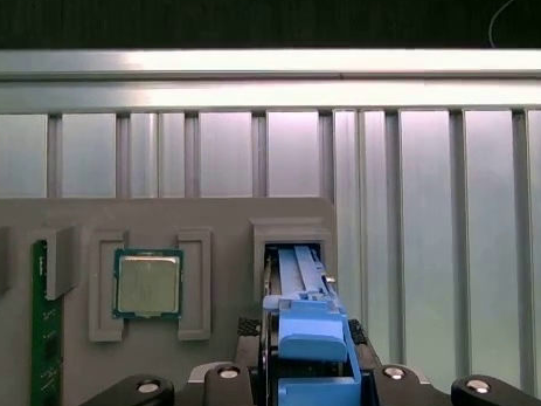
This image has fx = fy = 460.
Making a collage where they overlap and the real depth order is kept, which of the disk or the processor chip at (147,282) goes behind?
the processor chip
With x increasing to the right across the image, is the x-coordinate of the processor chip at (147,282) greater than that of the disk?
no
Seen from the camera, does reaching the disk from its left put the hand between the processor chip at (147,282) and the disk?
yes
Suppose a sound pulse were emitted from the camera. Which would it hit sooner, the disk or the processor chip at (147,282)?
the disk
